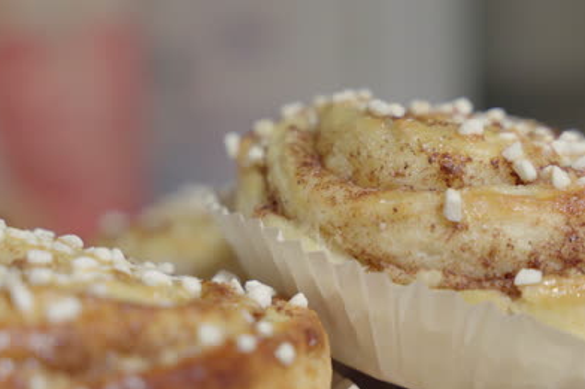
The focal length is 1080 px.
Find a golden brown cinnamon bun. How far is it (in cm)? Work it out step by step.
Location: (172, 234)
Endpoints: (102, 221), (229, 246)
Span in pixels = sqrt((229 - 102)**2 + (246 - 221)**2) = 129 px
Physical span ~ 3.2 cm
Depth = focal length * physical span / span in pixels = 1080 * 3.2 / 129 = 26.8 cm
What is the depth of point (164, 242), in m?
0.26
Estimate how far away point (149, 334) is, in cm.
17.6
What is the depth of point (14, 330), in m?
0.17
